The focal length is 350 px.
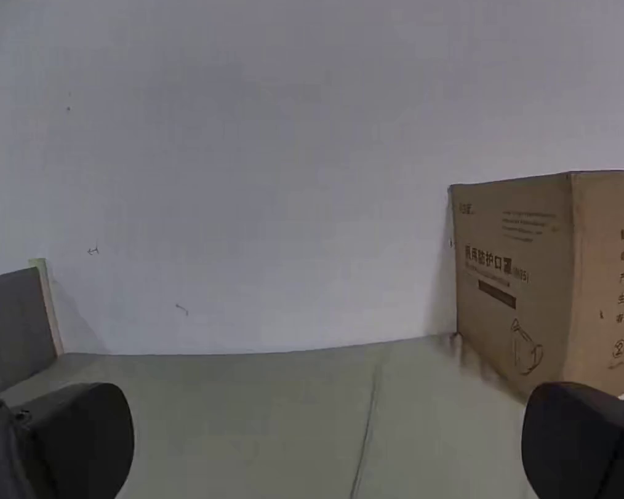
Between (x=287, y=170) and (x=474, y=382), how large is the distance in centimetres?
81.7

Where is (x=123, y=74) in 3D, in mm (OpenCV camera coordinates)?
(-691, -619, 1041)

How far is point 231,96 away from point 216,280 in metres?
0.60

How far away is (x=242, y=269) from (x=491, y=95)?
1.04 meters

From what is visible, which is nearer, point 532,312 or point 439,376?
point 532,312

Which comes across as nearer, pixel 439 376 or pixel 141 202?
pixel 439 376

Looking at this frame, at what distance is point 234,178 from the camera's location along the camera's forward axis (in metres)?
1.09

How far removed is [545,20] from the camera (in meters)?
0.97

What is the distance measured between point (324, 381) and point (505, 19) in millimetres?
1392

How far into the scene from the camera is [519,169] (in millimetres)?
1055

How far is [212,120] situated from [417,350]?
985 millimetres

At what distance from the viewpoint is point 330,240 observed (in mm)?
1107

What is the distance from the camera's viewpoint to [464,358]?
3.018 feet

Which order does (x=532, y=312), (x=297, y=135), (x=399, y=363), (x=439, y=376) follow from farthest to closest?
1. (x=297, y=135)
2. (x=399, y=363)
3. (x=439, y=376)
4. (x=532, y=312)

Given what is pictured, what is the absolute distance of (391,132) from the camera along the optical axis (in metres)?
1.06

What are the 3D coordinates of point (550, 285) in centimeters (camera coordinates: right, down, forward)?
(45.7, 7.6, 57.1)

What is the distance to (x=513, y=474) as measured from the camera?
446 millimetres

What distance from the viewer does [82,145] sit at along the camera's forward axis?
1.07 m

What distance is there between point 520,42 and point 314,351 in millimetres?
1346

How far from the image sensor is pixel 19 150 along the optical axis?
3.525 ft

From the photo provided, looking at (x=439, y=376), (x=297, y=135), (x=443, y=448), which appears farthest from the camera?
(x=297, y=135)

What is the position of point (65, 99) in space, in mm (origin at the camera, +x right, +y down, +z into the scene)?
(-962, -558, 1051)

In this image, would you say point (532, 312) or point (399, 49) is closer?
point (532, 312)
